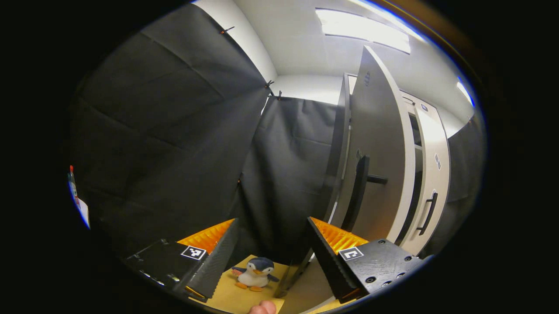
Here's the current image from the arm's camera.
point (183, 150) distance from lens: 17 inches
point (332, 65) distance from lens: 51 inches
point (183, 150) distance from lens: 17 inches
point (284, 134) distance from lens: 34 inches
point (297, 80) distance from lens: 61 inches
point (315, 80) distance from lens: 59 inches
